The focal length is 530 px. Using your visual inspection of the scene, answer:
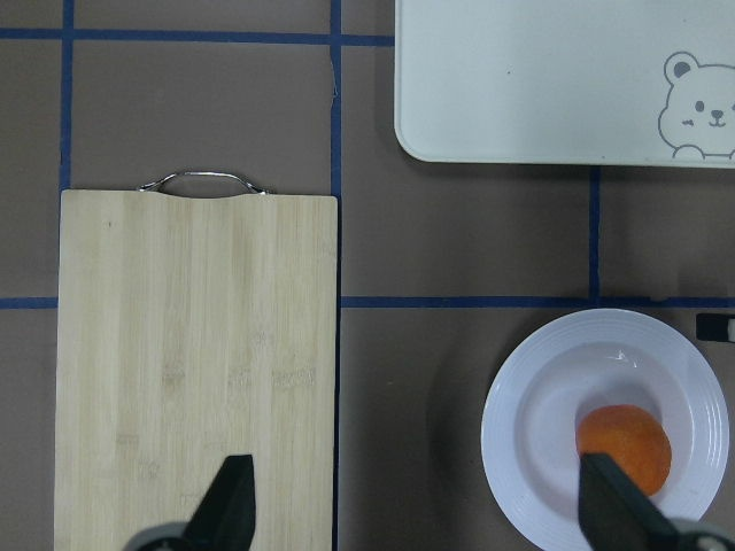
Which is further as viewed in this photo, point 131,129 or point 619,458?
point 131,129

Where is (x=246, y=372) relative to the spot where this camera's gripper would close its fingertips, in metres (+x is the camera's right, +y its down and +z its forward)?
(-0.124, 0.029, 0.311)

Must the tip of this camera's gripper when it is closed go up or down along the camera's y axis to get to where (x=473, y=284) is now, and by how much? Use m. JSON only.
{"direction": "up", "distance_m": 0.050}

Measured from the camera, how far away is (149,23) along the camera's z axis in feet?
1.564

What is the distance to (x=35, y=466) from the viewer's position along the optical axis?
0.468 m

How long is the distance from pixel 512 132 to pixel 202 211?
11.42 inches

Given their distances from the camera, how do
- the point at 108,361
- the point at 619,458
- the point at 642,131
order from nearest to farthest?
the point at 619,458
the point at 108,361
the point at 642,131

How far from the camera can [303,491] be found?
0.474 meters

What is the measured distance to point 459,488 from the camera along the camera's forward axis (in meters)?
0.491

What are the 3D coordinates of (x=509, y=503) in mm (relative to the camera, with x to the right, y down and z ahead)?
(120, 202, 468)

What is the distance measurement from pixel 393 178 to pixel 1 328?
37.3 centimetres

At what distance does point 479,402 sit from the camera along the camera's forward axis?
19.39 inches

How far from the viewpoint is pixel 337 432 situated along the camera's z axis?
48.2cm

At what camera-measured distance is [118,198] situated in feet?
1.534

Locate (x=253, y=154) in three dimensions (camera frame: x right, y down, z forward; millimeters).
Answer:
(-108, -109, 480)

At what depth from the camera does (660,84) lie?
496 mm

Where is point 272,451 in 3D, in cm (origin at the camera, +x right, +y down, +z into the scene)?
(-8.9, 15.8, 47.3)

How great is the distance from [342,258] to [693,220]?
33.3 cm

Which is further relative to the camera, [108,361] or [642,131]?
[642,131]

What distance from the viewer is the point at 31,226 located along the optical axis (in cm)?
47.0

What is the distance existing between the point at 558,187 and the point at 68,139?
0.447m

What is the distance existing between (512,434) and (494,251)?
16.5 cm

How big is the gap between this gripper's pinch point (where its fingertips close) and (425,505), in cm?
36.4

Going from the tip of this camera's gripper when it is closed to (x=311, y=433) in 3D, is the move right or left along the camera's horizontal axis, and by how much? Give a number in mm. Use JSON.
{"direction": "left", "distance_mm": 66}

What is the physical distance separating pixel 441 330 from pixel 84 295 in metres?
0.319

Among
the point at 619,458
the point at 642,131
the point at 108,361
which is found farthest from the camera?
the point at 642,131
